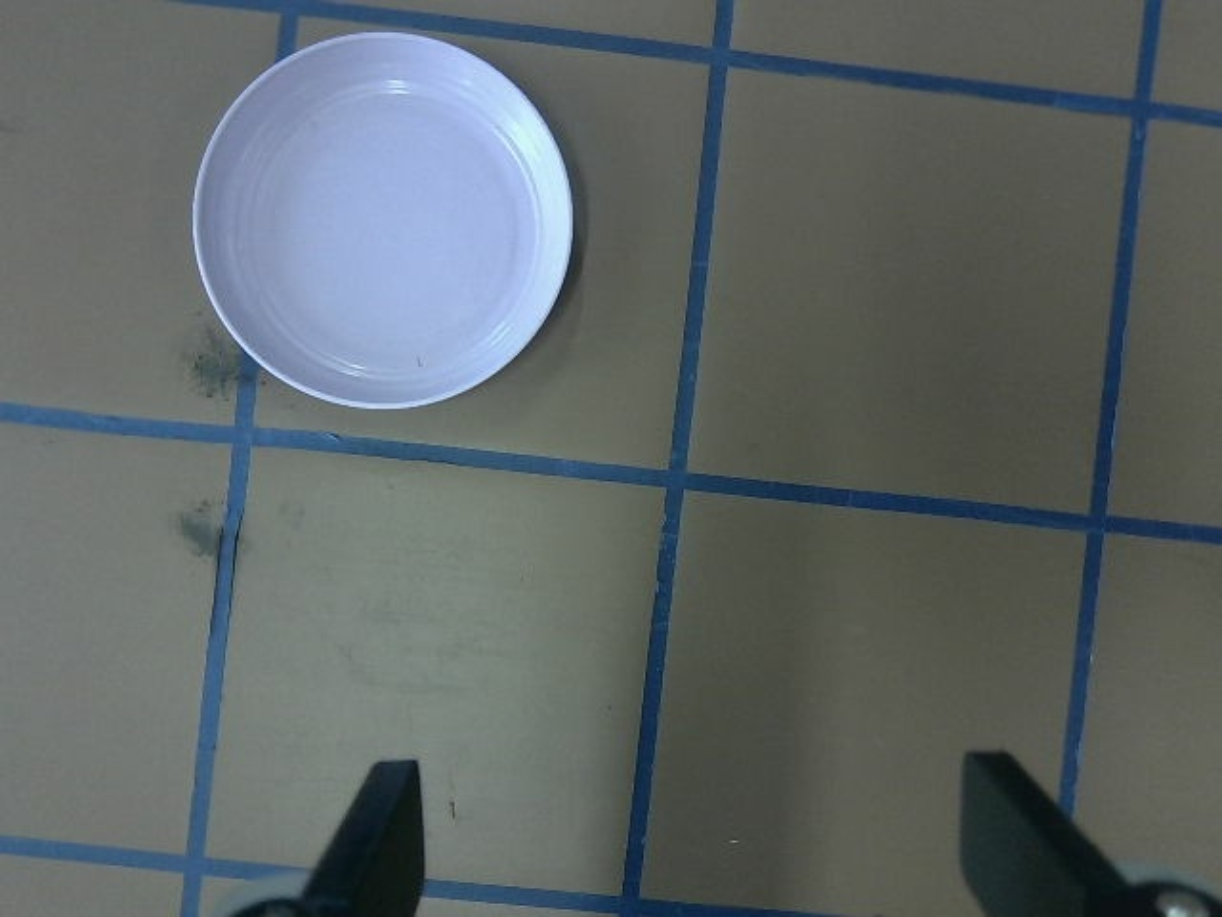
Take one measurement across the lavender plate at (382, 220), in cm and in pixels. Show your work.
Real size: about 19.9 cm
Edge pixels: (191, 221), (573, 221)
Apparent size = 573 - 191 = 382 px
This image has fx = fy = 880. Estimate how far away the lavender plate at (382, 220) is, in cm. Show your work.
Distance = focal length * real size / apparent size = 880 * 19.9 / 382 = 45.8 cm
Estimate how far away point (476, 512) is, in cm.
48.6
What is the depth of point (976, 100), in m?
0.50
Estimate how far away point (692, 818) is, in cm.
48.7
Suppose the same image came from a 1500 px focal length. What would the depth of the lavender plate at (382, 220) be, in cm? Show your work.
Distance = focal length * real size / apparent size = 1500 * 19.9 / 382 = 78.1 cm
